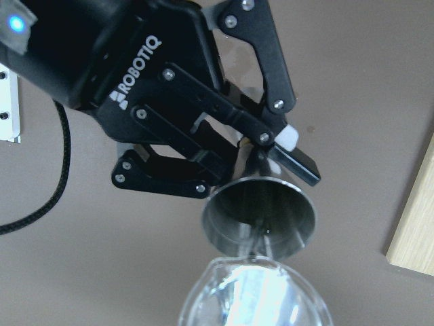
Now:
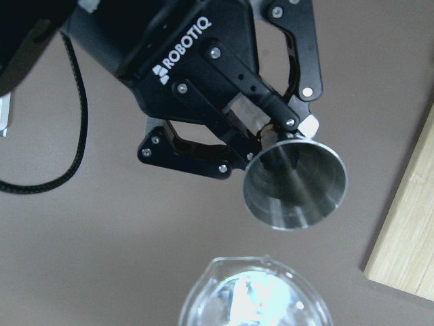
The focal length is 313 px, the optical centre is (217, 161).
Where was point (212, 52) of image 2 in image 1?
[166, 74]
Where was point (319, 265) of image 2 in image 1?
[337, 251]
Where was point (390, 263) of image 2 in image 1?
[413, 247]
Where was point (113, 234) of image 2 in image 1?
[131, 229]
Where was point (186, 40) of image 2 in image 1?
[138, 62]
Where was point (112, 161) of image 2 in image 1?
hidden
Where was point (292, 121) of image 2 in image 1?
[266, 136]
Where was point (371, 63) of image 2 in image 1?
[383, 32]
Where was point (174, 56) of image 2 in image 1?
[129, 80]
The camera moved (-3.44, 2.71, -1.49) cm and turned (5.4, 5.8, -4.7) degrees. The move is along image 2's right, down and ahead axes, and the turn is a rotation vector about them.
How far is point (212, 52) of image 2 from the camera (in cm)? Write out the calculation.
In image 1: (166, 74)
Lens distortion: small
Without the rotation = (166, 74) rotated by (-5.4, -5.8, 4.7) degrees = (141, 98)
Shift in x = 141 - 212 = -71 px
Pixels from centre = 141 - 217 = -76 px
Depth = (focal length * move right - pixels from centre * move ahead) / shift = (313 * (-3.44) - (-76) * (-1.49)) / (-71) = (-1076.72 - 113.24) / (-71) = -1189.96 / (-71) = 16.8 cm
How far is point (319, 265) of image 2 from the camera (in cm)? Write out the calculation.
In image 1: (337, 251)
Lens distortion: small
Without the rotation = (337, 251) rotated by (-5.4, -5.8, 4.7) degrees = (296, 289)
Shift in y = 289 - 265 = 24 px
Pixels from centre = 289 - 161 = 128 px
Depth = (focal length * move down - pixels from centre * move ahead) / shift = (313 * 2.71 - 128 * (-1.49)) / 24 = (848.23 - (-190.72)) / 24 = 1038.95 / 24 = 43.3 cm
